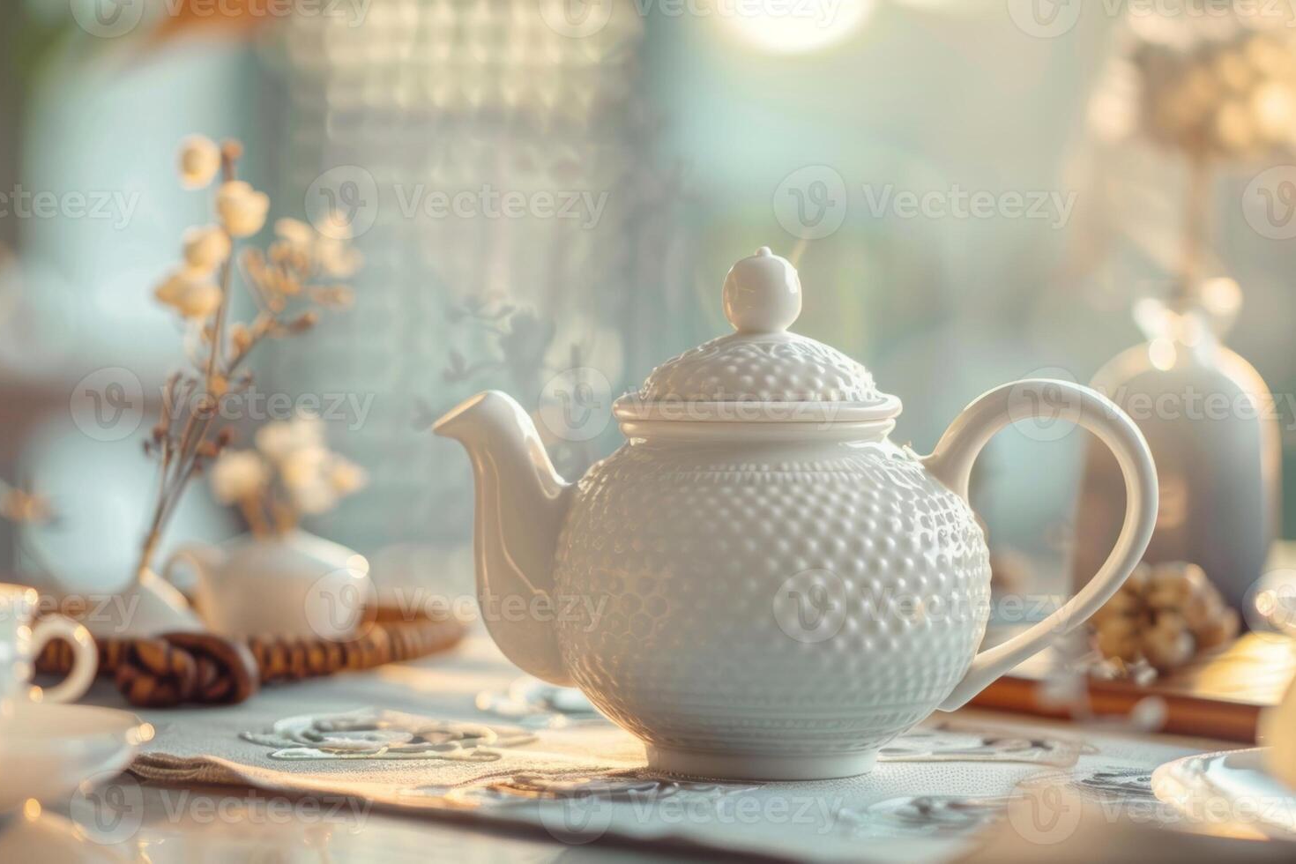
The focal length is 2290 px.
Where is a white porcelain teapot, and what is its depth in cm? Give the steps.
Location: (767, 551)
Edge pixels: (478, 557), (1150, 532)
Span in pixels = sqrt((1150 - 478)^2 + (557 - 532)^2) = 672 px
Real span: about 21.9 cm
Distance = focal length * real span / span in pixels = 2290 * 21.9 / 672 = 74.6 cm
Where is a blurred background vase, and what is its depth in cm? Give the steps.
Location: (1190, 443)
Edge pixels: (1187, 292), (1227, 598)
Span in pixels = sqrt((1227 - 1187)^2 + (598 - 292)^2) = 309 px
Real span: about 14.3 cm
Distance = focal length * real span / span in pixels = 2290 * 14.3 / 309 = 106.0 cm
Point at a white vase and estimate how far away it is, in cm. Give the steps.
Location: (277, 586)
Edge pixels: (161, 571), (373, 594)
Span in pixels = sqrt((373 - 161)^2 + (594 - 571)^2) = 213 px
Real span: about 9.2 cm
Distance = focal length * real span / span in pixels = 2290 * 9.2 / 213 = 98.9 cm
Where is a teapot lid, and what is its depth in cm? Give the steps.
Location: (760, 364)
Edge pixels: (614, 405), (861, 364)
Span in pixels = sqrt((861 - 614)^2 + (405 - 364)^2) = 250 px
Real span: about 8.2 cm
Distance = focal length * real span / span in pixels = 2290 * 8.2 / 250 = 75.1 cm
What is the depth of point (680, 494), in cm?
74.2
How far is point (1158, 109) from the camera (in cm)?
117.2
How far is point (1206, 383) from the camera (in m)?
1.061
